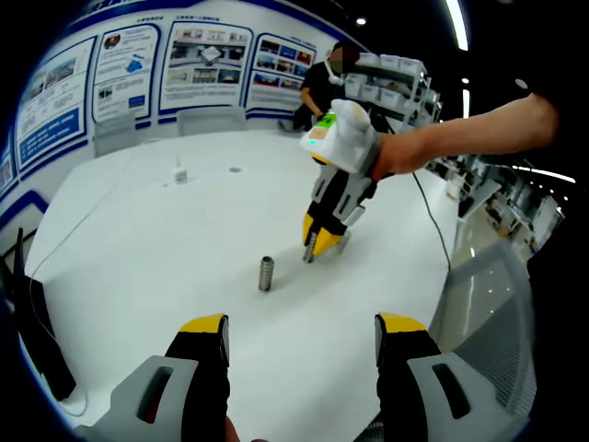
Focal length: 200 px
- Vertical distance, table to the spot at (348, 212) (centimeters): 11.0
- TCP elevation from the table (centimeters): 10.9
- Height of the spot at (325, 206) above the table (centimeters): 9.3
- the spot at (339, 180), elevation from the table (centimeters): 13.1
